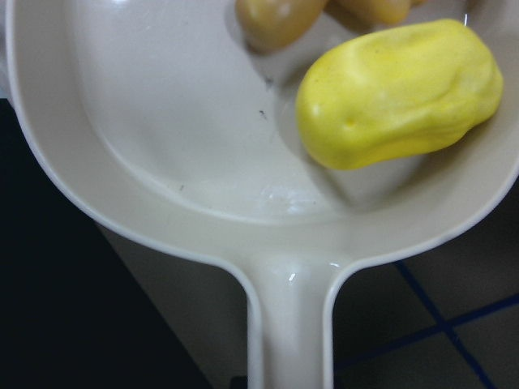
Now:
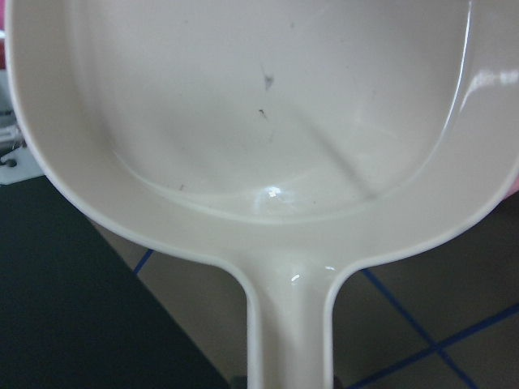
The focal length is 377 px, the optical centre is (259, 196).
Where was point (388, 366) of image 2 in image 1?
[381, 344]
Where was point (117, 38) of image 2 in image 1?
out of view
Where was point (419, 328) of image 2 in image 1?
[428, 300]
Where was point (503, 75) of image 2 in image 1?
out of view
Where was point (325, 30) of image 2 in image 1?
out of view
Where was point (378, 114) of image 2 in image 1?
out of view
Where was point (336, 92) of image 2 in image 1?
out of view
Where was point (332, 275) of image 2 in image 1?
moved
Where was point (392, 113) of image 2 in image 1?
out of view
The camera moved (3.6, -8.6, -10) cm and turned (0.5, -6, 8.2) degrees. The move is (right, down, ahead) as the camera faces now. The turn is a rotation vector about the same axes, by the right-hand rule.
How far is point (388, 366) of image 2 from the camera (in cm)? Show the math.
Match in image 1: (381, 344)
Lens distortion: small
With the camera's turn undone = (381, 344) rotated by (-0.5, 6, -8.2) degrees = (448, 332)
Disparity in x = 448 - 388 = 60 px
Pixels from centre = 448 - 259 = 189 px
Depth = (focal length · move right - pixels from centre · move ahead) / disparity = (377 · 3.6 - 189 · (-10)) / 60 = (1357.2 - (-1890)) / 60 = 3247.2 / 60 = 54.1 cm
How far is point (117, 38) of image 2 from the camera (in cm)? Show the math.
Match in image 1: out of view, so can't triangulate
Depth ≈ 18.7 cm
